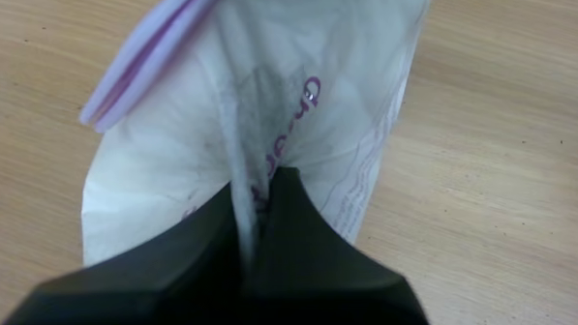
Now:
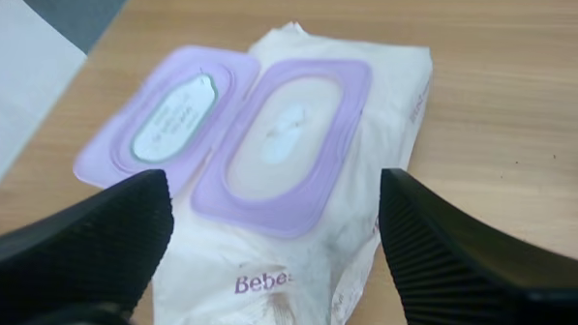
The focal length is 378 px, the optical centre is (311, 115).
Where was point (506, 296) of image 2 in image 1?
on the gripper
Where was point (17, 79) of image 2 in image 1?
out of view
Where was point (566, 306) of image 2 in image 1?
on the gripper
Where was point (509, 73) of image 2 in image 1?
[523, 47]
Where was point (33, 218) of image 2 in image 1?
out of view
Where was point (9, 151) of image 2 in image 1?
out of view
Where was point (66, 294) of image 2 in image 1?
on the gripper
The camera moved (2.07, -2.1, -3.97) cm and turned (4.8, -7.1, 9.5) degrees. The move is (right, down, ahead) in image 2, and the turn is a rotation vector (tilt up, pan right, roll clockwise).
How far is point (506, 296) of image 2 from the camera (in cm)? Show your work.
Match in image 1: it moves with the camera, so can't triangulate
Estimated depth ≈ 5.1 cm
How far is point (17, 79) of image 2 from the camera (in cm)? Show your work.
Match in image 1: out of view, so can't triangulate
Estimated depth ≈ 30.9 cm
